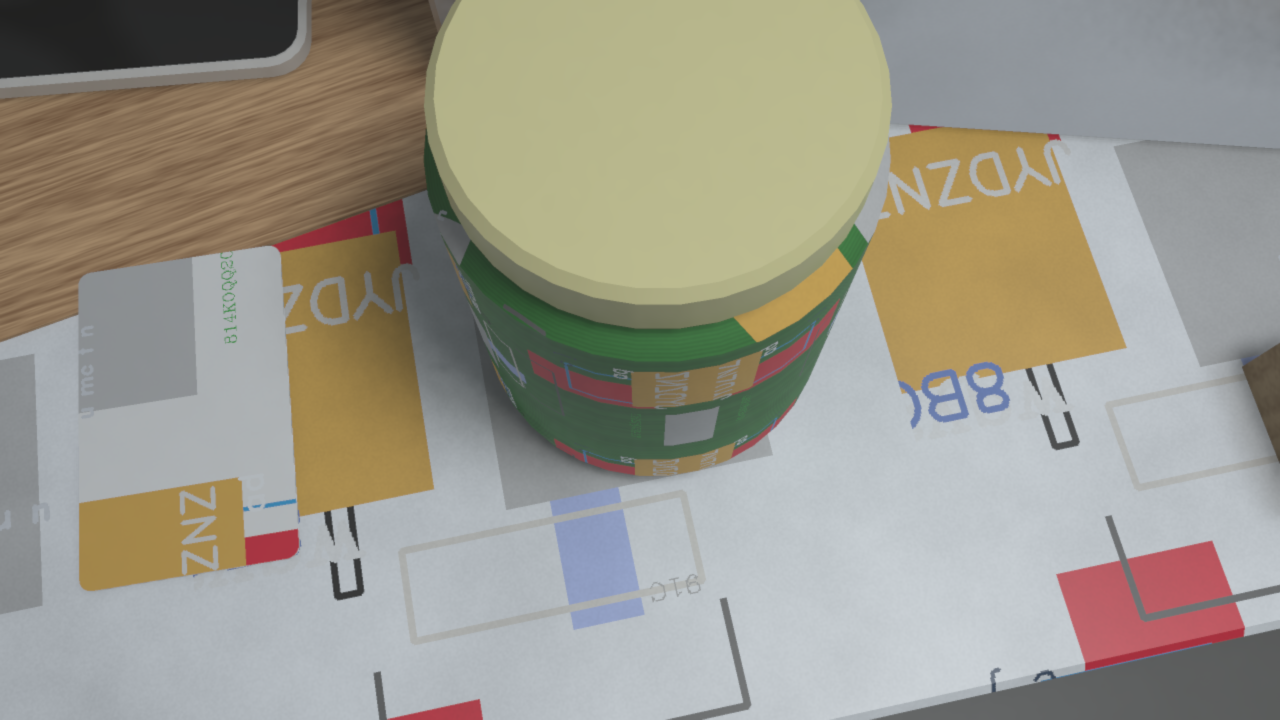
**Does the point at (1008,122) fall at a range of less than 0.1 m from the camera? Reply YES or NO.**
NO

**What's the depth to the card located at (184,420)? Round it.**
0.29 m

**what's the real distance the jar located at (656,208) to the point at (313,304)
Round it.**
0.15 m

**0.3 m — is the point at (490,90) closer than that to the camera? Reply YES or NO.**
YES

**Out of the point at (313,304) and the jar located at (656,208), which one is the farther away?**
the point at (313,304)

**Which of these two is further from the camera: the point at (528,98), the point at (82,477)?**
the point at (82,477)

**What is the true 3D distance from the point at (528,98) to the card located at (184,420)? Round it.**
0.15 m

